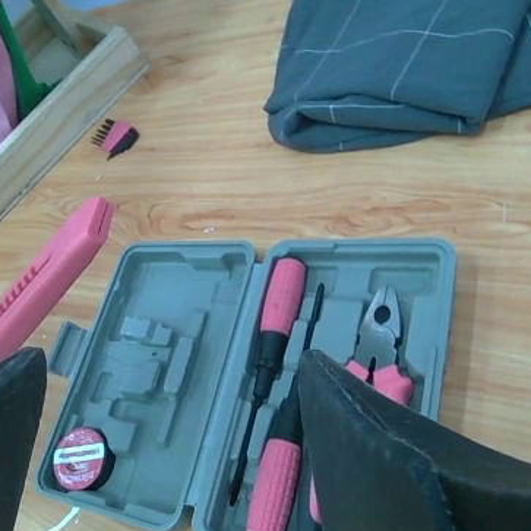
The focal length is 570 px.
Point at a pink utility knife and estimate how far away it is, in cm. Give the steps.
Location: (31, 299)
Opposite edges: (9, 289), (43, 318)
Apparent span = √((43 - 9)² + (318 - 289)²) = 45 px
Real span ≈ 1.9 cm
Distance = focal length × real span / apparent span = 570 × 1.9 / 45 = 24.1 cm
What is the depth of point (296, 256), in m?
0.389
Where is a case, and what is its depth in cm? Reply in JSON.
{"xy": [161, 372], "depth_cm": 40.1}
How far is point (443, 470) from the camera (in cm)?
7.2
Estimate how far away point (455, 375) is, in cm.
31.9
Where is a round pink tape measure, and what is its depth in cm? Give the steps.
Location: (84, 460)
Opposite edges: (83, 427), (83, 489)
Apparent span = 489 - 427 = 62 px
Real span ≈ 4.1 cm
Distance = focal length × real span / apparent span = 570 × 4.1 / 62 = 37.7 cm
